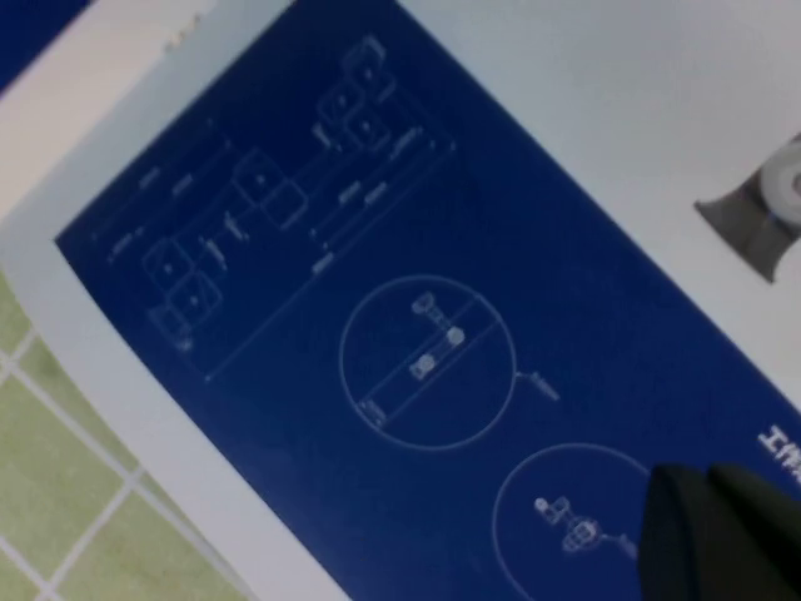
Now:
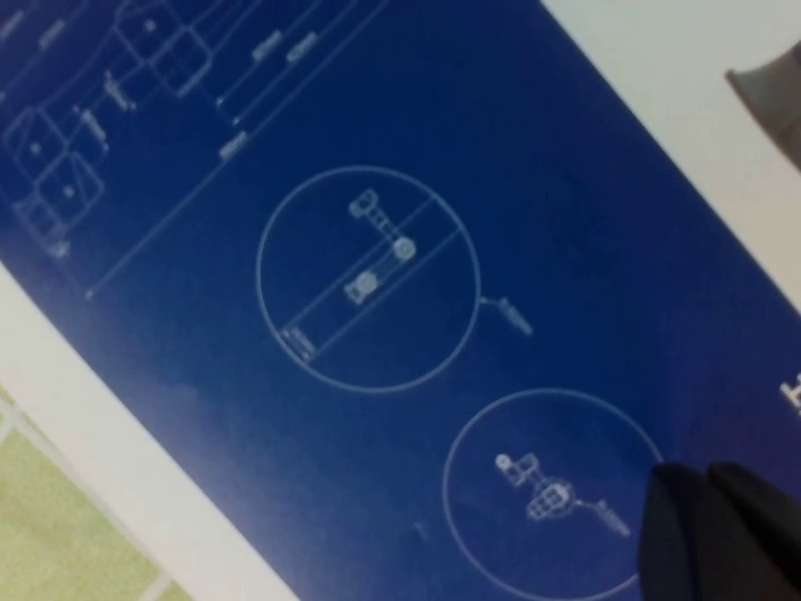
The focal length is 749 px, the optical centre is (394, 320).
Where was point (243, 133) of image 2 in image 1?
[330, 254]
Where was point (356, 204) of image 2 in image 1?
[417, 304]
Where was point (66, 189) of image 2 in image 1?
[192, 298]
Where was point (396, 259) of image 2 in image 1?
[449, 344]
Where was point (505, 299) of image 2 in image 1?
[536, 373]
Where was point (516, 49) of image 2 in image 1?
[535, 188]
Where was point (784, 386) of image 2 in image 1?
[761, 436]
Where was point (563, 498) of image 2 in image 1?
[591, 533]
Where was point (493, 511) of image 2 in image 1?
[533, 546]
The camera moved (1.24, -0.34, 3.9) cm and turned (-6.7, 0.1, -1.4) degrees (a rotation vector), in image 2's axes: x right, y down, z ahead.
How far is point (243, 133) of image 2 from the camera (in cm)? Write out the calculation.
Same point in image 1: (330, 254)
Lens distortion: small
With the camera's turn undone = (330, 254) rotated by (6.7, -0.1, 1.4) degrees = (330, 163)
Disparity in x = 330 - 243 = 87 px
Pixels from centre = 330 - 394 = -64 px
Depth = (focal length * move right - pixels from centre * move ahead) / disparity = (749 * 1.24 - (-64) * 3.9) / 87 = (928.76 - (-249.6)) / 87 = 1178.36 / 87 = 13.5 cm
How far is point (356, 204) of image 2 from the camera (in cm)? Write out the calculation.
Same point in image 1: (417, 304)
Lens distortion: small
With the camera's turn undone = (417, 304) rotated by (6.7, -0.1, 1.4) degrees = (417, 216)
Disparity in x = 417 - 356 = 61 px
Pixels from centre = 417 - 394 = 23 px
Depth = (focal length * move right - pixels from centre * move ahead) / disparity = (749 * 1.24 - 23 * 3.9) / 61 = (928.76 - 89.7) / 61 = 839.06 / 61 = 13.8 cm
